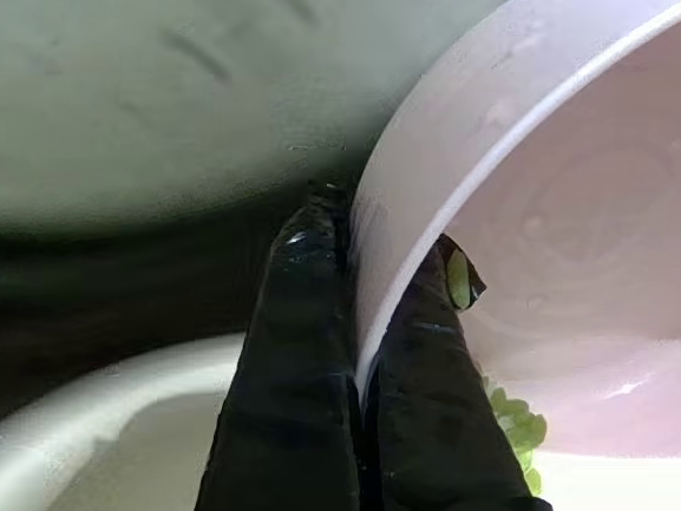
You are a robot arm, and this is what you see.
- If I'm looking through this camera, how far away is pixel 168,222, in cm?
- 18.9 centimeters
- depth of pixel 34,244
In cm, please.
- 16.7 centimeters
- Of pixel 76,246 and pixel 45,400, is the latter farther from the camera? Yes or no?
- yes
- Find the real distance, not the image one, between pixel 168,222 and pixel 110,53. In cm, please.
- 6.1 centimeters
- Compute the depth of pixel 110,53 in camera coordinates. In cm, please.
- 13.4 centimeters
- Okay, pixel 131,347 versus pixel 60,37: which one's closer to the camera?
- pixel 60,37
